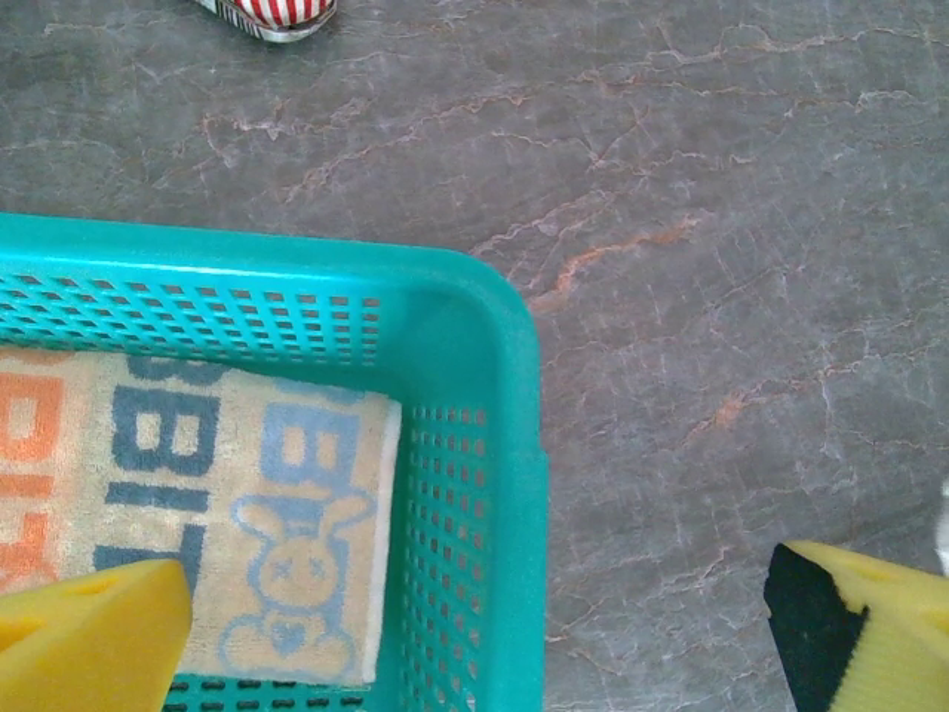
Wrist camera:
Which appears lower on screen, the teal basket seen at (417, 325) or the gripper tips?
The gripper tips.
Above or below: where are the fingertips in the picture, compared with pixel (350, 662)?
Above.
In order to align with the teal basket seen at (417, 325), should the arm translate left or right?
Left.
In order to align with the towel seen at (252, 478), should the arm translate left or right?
Left.
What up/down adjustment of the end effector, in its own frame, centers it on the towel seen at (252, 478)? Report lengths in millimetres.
80mm down.
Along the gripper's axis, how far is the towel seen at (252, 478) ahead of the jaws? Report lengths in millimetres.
128mm.
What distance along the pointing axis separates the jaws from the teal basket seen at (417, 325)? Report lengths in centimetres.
12.4cm.
